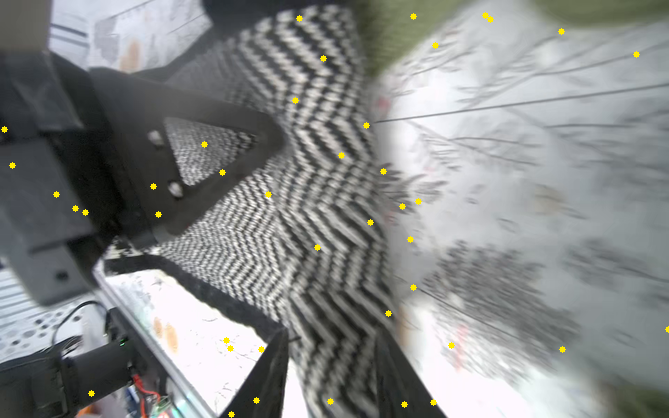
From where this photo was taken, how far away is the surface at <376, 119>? It's about 13.6 centimeters away.
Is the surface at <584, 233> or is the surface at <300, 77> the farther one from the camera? The surface at <300, 77>, by depth.
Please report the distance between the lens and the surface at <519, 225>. Somewhere near 10.3 centimeters.
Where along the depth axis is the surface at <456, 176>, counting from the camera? 11.6 centimeters or so.
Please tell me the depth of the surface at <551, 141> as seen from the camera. 9.6 centimeters or so.
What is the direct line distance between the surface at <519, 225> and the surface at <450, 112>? Best guess: 5.8 centimeters.
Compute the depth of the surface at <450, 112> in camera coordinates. The camera is 11.6 centimeters from the surface at <450, 112>.
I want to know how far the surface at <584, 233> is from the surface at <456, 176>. Roughly 5.0 centimeters in a straight line.
